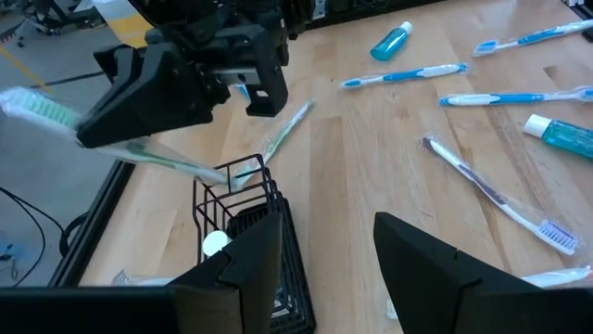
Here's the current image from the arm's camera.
The blue-and-white toothbrush @ x=435, y=70 sits 45 cm from the camera.
To grasp the blue-and-white toothbrush @ x=435, y=70, the jaws have to slide right.
